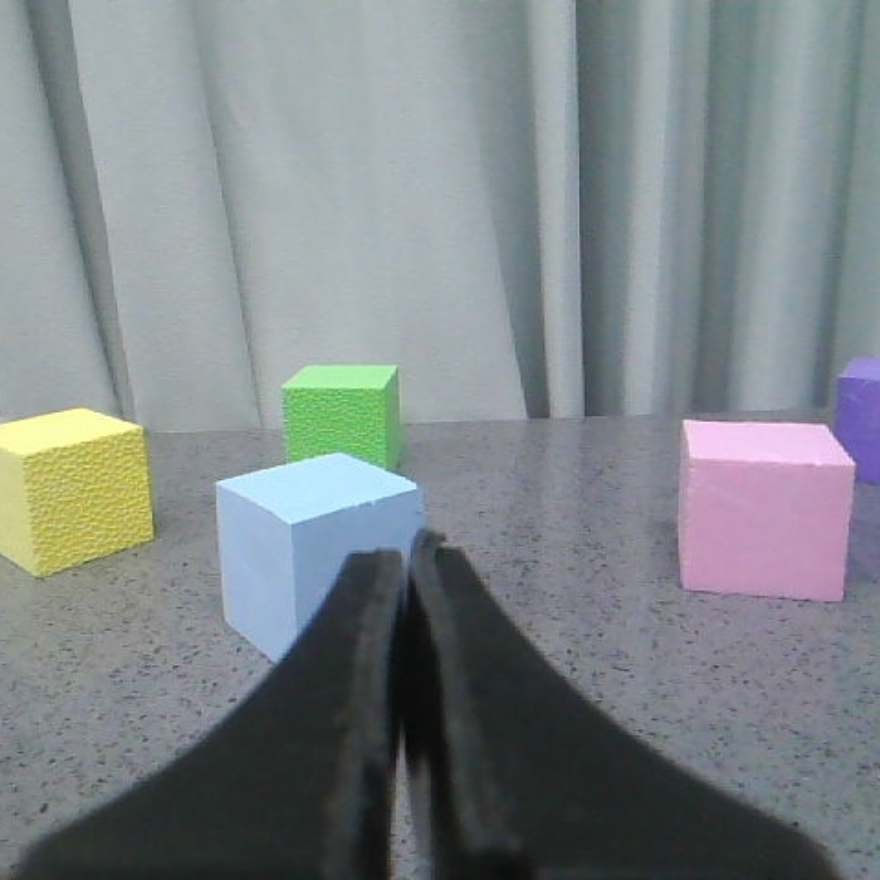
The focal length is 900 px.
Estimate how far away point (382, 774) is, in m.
0.081
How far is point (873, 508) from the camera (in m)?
0.469
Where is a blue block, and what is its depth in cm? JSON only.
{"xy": [316, 550], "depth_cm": 31.9}
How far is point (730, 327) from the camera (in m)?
0.679
